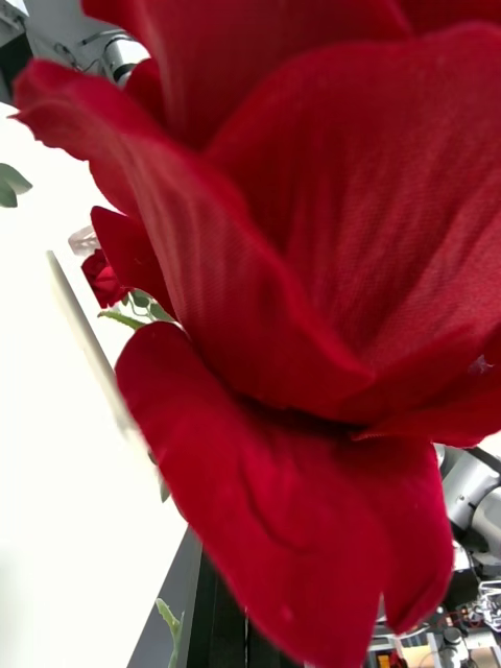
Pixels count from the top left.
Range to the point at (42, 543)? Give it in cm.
42.6 centimeters
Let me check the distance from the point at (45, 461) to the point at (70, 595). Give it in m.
0.145 meters
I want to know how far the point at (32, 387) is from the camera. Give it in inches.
18.9 inches
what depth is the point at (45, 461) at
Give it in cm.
46.3 centimeters
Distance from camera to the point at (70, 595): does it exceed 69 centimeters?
No
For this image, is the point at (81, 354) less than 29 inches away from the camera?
Yes
